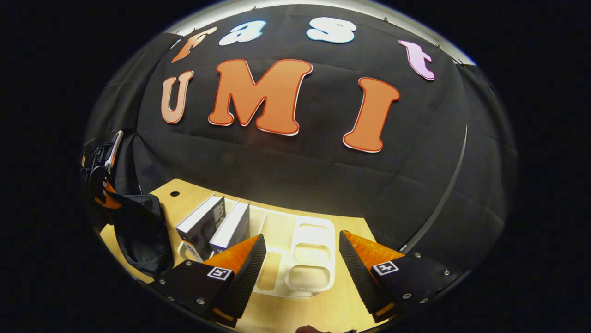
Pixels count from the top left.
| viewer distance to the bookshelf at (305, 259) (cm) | 25.3 |
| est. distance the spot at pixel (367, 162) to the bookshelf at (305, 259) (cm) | 45.0 |
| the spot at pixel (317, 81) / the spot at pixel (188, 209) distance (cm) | 75.4 |
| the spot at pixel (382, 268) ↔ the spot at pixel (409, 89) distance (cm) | 68.2 |
